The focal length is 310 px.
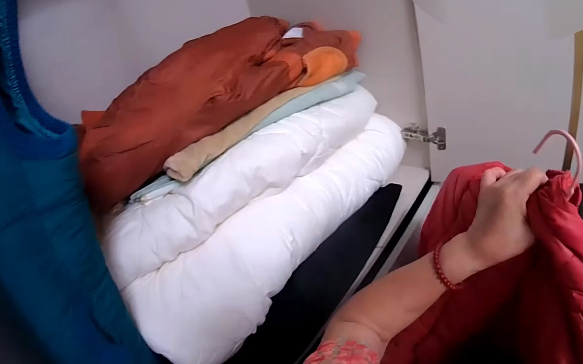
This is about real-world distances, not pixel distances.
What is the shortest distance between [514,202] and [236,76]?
0.426 meters

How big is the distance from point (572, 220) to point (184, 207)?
471mm

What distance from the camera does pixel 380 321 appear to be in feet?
1.098

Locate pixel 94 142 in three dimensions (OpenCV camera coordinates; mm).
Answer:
(-323, -46, 420)

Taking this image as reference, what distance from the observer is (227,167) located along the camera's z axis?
0.468 metres

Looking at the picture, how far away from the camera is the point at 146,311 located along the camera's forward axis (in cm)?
39.2

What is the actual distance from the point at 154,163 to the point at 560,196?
511 mm

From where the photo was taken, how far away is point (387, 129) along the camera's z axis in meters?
0.710

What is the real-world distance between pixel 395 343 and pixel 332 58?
1.939ft

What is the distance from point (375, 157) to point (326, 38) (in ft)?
0.937

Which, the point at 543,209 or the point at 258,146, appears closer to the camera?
the point at 543,209

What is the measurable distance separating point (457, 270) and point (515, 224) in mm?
78

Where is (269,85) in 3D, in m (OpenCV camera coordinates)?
(-0.039, -0.155, 0.485)

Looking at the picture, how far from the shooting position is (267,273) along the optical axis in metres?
0.465

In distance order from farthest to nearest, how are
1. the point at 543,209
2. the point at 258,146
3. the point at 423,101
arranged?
the point at 423,101 > the point at 258,146 > the point at 543,209

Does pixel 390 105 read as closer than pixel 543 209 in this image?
No

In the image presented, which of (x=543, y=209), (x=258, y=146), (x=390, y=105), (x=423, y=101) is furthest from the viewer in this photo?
(x=390, y=105)

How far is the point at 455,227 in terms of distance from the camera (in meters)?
0.401

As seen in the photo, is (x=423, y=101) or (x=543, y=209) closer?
(x=543, y=209)

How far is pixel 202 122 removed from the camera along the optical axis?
0.447 m

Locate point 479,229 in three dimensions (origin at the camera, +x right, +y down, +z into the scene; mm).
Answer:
(185, 55, 266)

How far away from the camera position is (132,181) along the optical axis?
434mm

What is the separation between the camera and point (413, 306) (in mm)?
322
